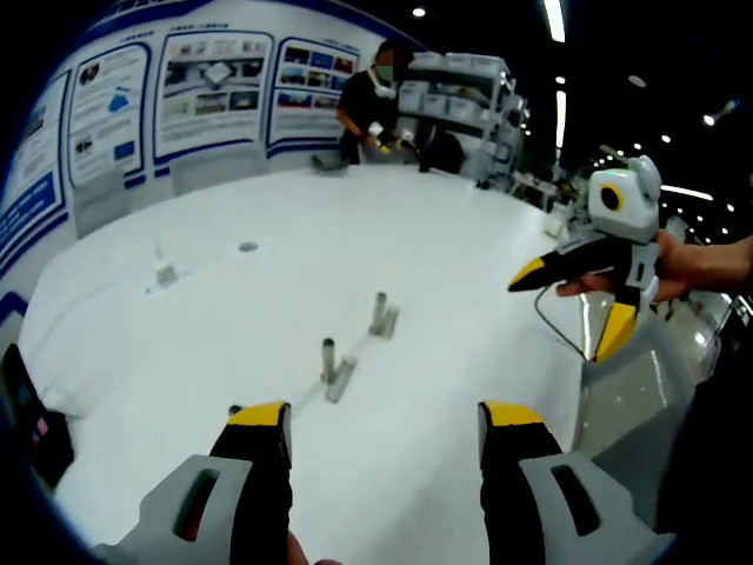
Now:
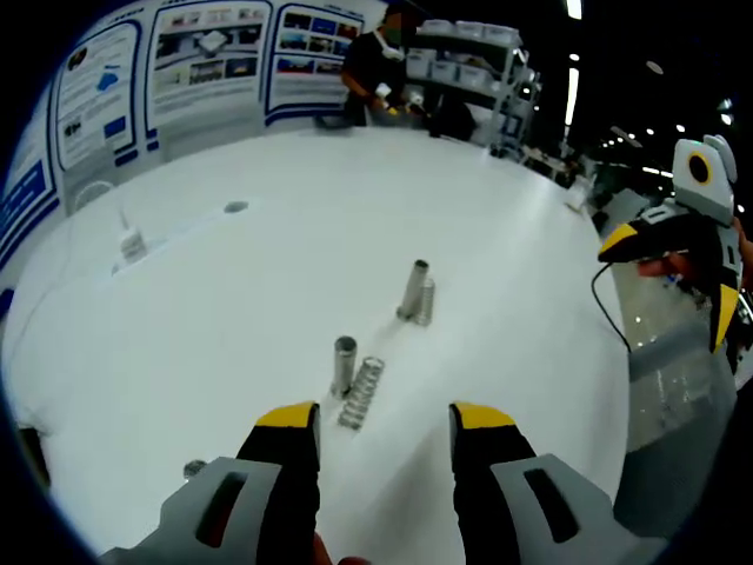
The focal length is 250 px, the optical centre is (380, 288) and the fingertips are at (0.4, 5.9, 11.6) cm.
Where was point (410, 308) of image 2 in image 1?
[378, 327]
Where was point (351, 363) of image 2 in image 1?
[333, 358]
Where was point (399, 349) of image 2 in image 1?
[368, 353]
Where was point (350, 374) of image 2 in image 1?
[332, 366]
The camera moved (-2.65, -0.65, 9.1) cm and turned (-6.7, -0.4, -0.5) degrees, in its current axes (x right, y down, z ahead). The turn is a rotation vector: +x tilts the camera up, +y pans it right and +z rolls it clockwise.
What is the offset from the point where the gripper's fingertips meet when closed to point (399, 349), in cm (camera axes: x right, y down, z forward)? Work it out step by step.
Same point in image 1: (368, 353)
Lens distortion: small
With the camera's turn undone = (368, 353) rotated by (6.7, 0.4, 0.5) degrees = (370, 322)
Parallax in x = 370 - 399 = -29 px
Pixels from centre = 370 - 380 = -10 px
Depth = (focal length × move right - pixels from centre × move ahead) / parallax = (250 × (-2.65) - (-10) × 9.1) / (-29) = (-662.5 - (-91)) / (-29) = -571.5 / (-29) = 19.7 cm
Right of the camera = (x - centre x) × depth / focal length = (399 - 380) × 19.7 / 250 = 1.5 cm
Down from the camera = (y - centre y) × depth / focal length = (349 - 288) × 19.7 / 250 = 4.8 cm
Offset = (right, down, depth) - fingertips = (1.5, 4.8, 19.7) - (0.4, 5.9, 11.6) = (1.1, -1.1, 8.1) cm
Between the fingers? no
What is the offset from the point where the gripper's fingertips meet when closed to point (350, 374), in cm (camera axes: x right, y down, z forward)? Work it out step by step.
Same point in image 1: (332, 366)
Lens distortion: small
With the camera's turn undone = (332, 366) rotated by (6.7, 0.4, 0.5) degrees = (335, 334)
Parallax in y = 334 - 374 = -40 px
Pixels from centre = 334 - 288 = 46 px
Depth = (focal length × move down - pixels from centre × move ahead) / parallax = (250 × (-0.65) - 46 × 9.1) / (-40) = (-162.5 - 418.6) / (-40) = -581.1 / (-40) = 14.5 cm
Right of the camera ≈ -1.8 cm
Down from the camera ≈ 5.3 cm
Offset = (right, down, depth) - fingertips = (-1.8, 5.3, 14.5) - (0.4, 5.9, 11.6) = (-2.2, -0.6, 2.9) cm
Between the fingers? no
